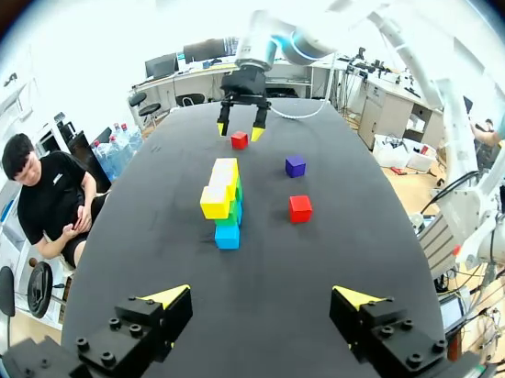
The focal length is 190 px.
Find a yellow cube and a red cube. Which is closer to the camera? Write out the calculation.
Yellow cube: at (213, 198), depth ≈ 23.0 cm
Red cube: at (299, 205), depth ≈ 29.6 cm
Comparison: 23.0 < 29.6
Answer: yellow cube
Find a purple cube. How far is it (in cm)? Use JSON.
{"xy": [295, 163], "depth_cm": 36.0}
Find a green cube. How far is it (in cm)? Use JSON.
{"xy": [231, 218], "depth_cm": 26.3}
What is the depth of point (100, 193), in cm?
146.2
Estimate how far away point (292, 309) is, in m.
0.228
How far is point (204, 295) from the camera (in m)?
0.242
